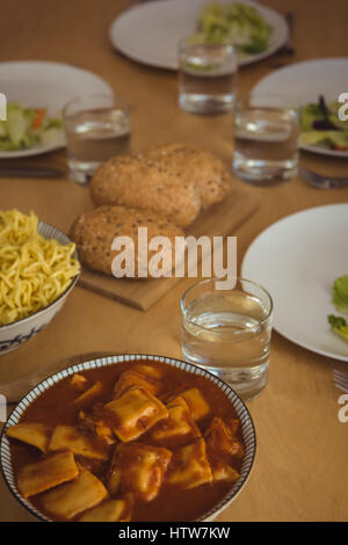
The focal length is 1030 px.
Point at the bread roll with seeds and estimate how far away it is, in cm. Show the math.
Position in the image: (117, 225)
Opposite edges: (73, 240), (181, 230)
Apparent size = sqrt((181 - 73)^2 + (240 - 230)^2) = 108 px
True size: about 10.1 cm
Depth = focal length * true size / apparent size = 1030 * 10.1 / 108 = 96.3 cm
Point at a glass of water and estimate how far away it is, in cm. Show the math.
Position in the image: (229, 333)
Opposite edges: (207, 280), (254, 397)
Apparent size = sqrt((254 - 207)^2 + (397 - 280)^2) = 126 px
True size: about 10.3 cm
Depth = focal length * true size / apparent size = 1030 * 10.3 / 126 = 84.2 cm
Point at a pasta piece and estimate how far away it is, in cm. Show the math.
Position in the image: (74, 496)
Opposite edges: (44, 509), (103, 485)
Apparent size = sqrt((103 - 44)^2 + (509 - 485)^2) = 64 px
True size: about 4.4 cm
Depth = focal length * true size / apparent size = 1030 * 4.4 / 64 = 70.8 cm
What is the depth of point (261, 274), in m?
0.960
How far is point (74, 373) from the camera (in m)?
0.791
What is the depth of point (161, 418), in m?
0.747
